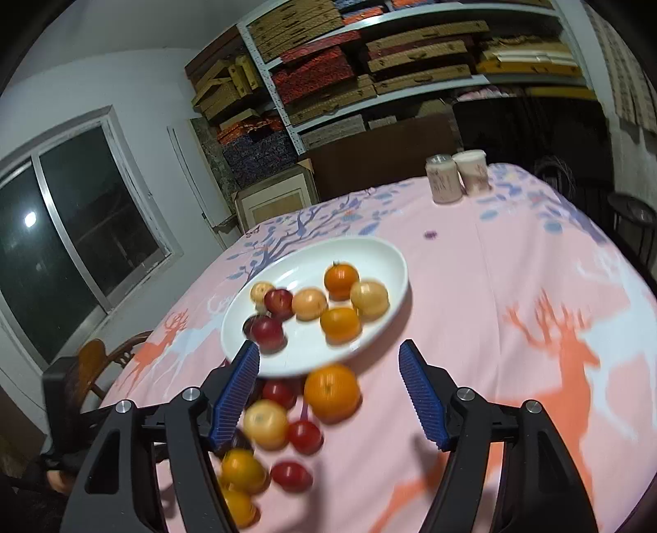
viewer distance to the can at pixel <441, 184> (centimetres) = 43.2
depth at the big orange at pixel <331, 392> (centimetres) = 18.4
camera-nearest of point <150, 419> and point <524, 176> = point <150, 419>
nearest to cam (the paper cup at pixel <472, 176>|point <214, 224>) = paper cup at pixel <472, 176>
